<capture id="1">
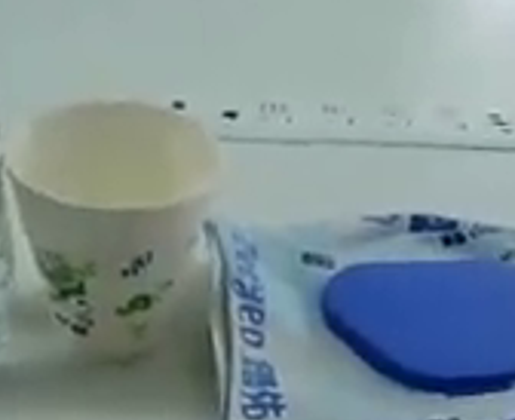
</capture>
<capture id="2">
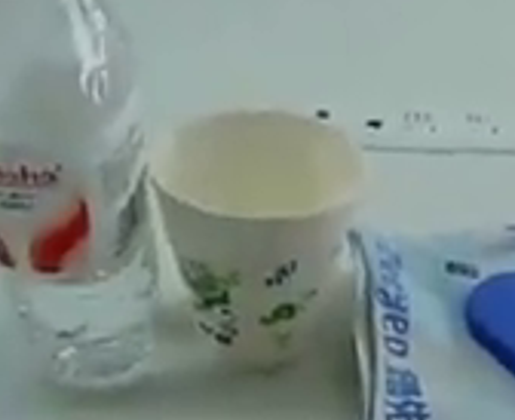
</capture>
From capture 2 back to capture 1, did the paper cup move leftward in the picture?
Yes

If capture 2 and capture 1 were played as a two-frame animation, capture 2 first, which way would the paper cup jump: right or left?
Left

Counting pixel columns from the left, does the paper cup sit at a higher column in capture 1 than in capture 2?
No

